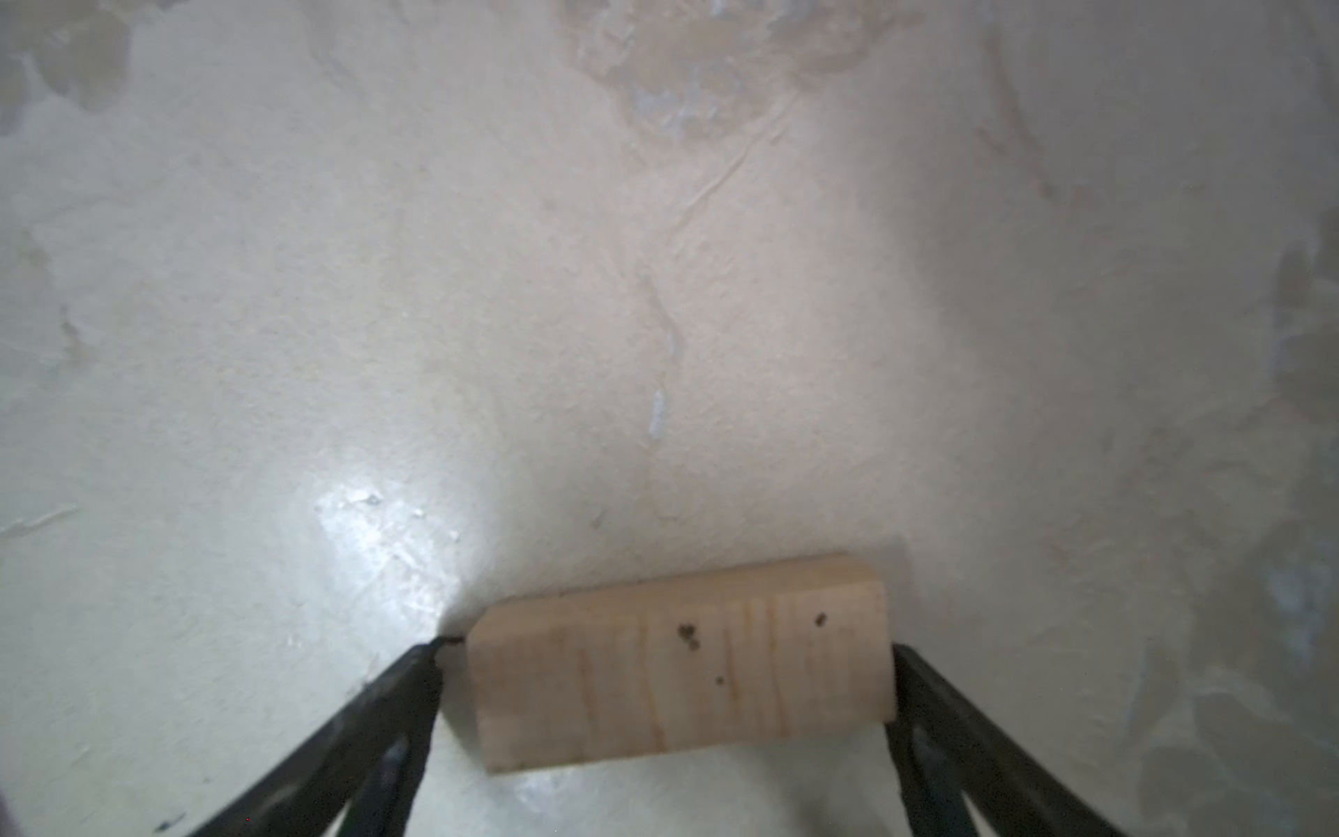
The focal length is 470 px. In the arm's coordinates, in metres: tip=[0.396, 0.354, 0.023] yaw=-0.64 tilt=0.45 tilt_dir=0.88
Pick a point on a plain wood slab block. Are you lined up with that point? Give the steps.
Plain wood slab block: pixel (750, 652)
Spot straight below the gripper: (657, 682)
Gap right in the picture ≈ 0.017 m
Gap up in the picture ≈ 0.010 m
Picture right, in the arm's axes = (cos(yaw), sin(yaw)) = (cos(-0.64), sin(-0.64)) = (0.802, -0.597)
Picture up, in the arm's axes = (-sin(yaw), cos(yaw)) = (0.597, 0.802)
Move = gap right · picture right + gap up · picture up = 0.017 · (0.802, -0.597) + 0.010 · (0.597, 0.802) = (0.020, -0.002) m
Target = tip + move = (0.396, 0.354) + (0.020, -0.002) = (0.416, 0.352) m
Length of the move = √(0.020² + (-0.002)²) = 0.02010 m
Lined up (within 0.02 m)? 0.02010 ≥ 0.02, so no
